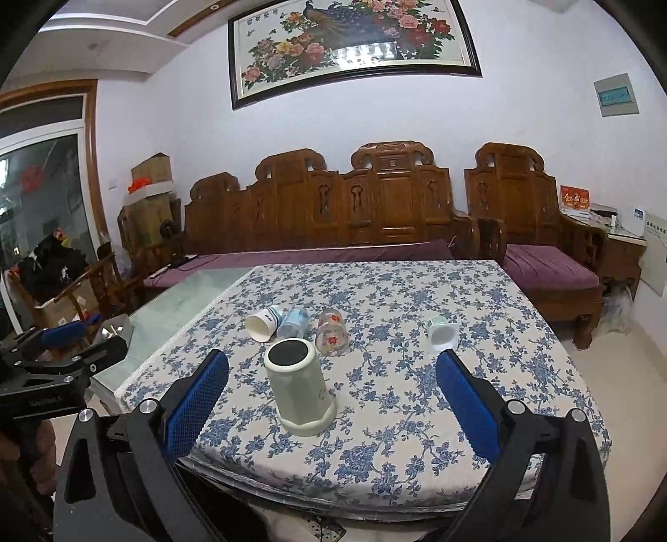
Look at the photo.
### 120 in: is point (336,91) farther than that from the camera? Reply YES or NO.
NO

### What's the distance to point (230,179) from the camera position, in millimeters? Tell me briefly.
Point (230,179) sits 1790 mm from the camera.

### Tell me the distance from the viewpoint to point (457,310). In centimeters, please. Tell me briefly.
The range from the camera to point (457,310) is 58.5 cm.

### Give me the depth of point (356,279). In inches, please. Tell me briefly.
Looking through the camera, point (356,279) is about 33.2 in away.

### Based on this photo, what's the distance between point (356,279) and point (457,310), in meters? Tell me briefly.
Going straight from point (356,279) to point (457,310) covers 0.358 m.

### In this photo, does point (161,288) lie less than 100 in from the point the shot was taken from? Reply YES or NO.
YES

